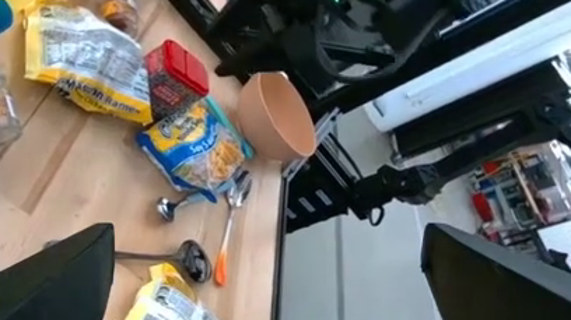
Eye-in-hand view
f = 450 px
Q: what depth is the surface at (x=81, y=267) at
(1) 0.02 m
(2) 0.04 m
(3) 0.01 m
(4) 0.08 m
A: 4
Q: Is the surface at (x=188, y=295) nearer than 0.9 m to the camera or not?
(1) Yes
(2) No
A: 1
Q: What is the depth value of the surface at (x=511, y=199)?
(1) 18.81 m
(2) 9.09 m
(3) 4.39 m
A: 3
